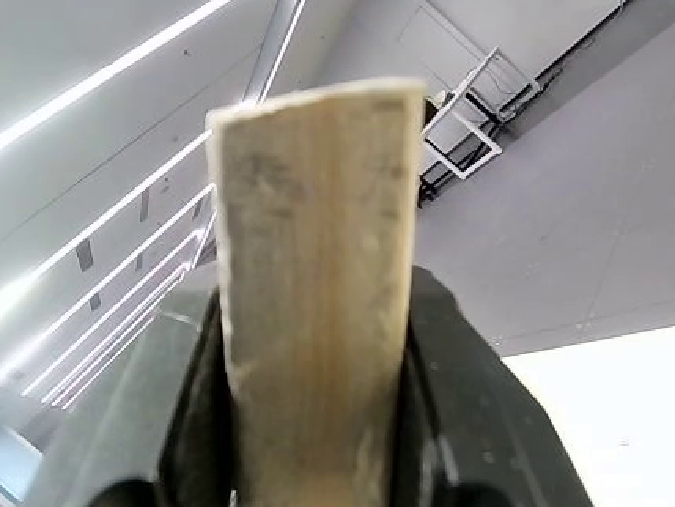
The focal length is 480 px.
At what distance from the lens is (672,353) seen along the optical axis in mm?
408

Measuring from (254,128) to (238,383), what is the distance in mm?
35

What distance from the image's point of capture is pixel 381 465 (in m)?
0.071

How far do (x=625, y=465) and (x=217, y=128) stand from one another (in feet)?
1.391

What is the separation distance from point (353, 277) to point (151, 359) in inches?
1.13

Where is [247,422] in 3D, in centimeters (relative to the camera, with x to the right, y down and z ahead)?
(-1.3, 2.4, 6.9)

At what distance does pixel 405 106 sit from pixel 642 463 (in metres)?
0.404

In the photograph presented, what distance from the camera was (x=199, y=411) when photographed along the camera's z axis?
0.061 metres

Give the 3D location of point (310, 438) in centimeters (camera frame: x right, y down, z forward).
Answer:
(-0.4, 2.7, 7.0)

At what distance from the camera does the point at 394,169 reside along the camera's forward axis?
6.2 cm

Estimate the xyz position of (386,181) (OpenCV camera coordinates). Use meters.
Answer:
(0.006, -0.009, 0.062)

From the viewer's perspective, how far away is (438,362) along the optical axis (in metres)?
0.064

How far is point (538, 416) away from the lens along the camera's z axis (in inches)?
2.40

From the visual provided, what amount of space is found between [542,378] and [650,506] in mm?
189

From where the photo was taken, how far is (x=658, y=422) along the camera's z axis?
0.375m

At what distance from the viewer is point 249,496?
2.86 inches

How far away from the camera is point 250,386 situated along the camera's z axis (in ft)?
0.221
